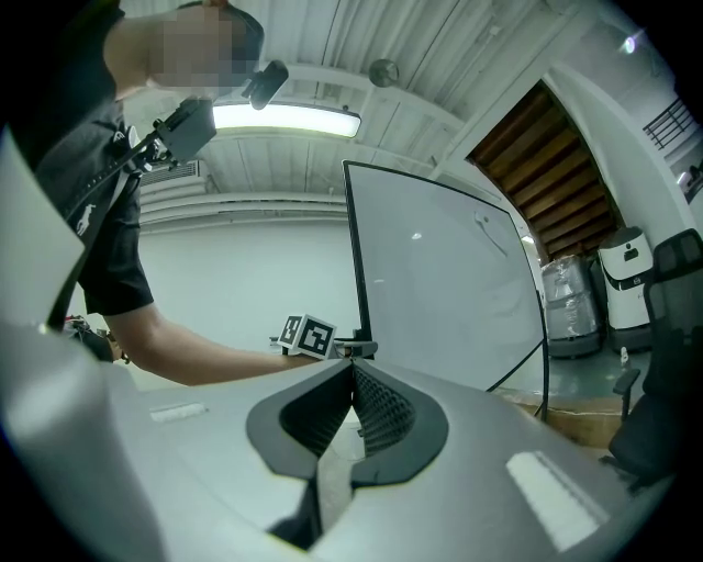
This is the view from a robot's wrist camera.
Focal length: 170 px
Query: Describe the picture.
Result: A fisheye view past a dark gripper shows a person in a black shirt, a large whiteboard, a black office chair and a white robot-like machine in a room with a white ceiling.
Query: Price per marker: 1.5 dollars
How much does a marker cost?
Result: A marker costs 1.5 dollars.
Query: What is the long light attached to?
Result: The ceiling
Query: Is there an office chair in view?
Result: Yes, on the right
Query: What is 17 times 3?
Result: 17 times 3 is 51.
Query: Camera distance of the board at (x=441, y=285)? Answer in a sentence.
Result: Measured from the camera, the board at (x=441, y=285) is 49.5 centimeters away.
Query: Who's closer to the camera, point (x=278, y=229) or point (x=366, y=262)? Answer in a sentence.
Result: Out of point (x=278, y=229) and point (x=366, y=262), closest to the camera is point (x=366, y=262).
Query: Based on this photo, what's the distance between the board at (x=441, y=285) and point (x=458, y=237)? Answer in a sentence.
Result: The Euclidean distance from the board at (x=441, y=285) to point (x=458, y=237) measures 25.6 centimeters.
